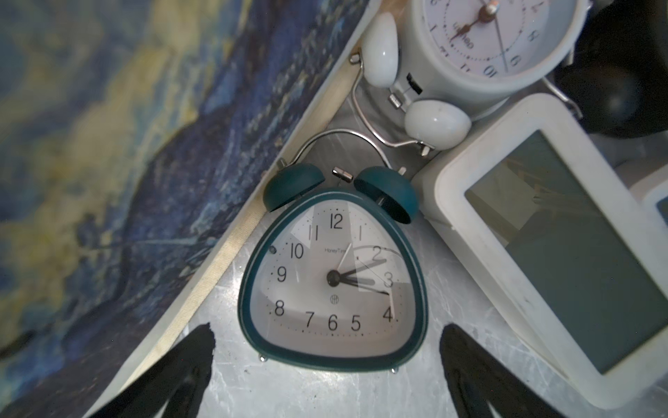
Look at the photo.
The gap between the jaw tips and the teal alarm clock at pixel (332, 295) is about 0.9 inches.
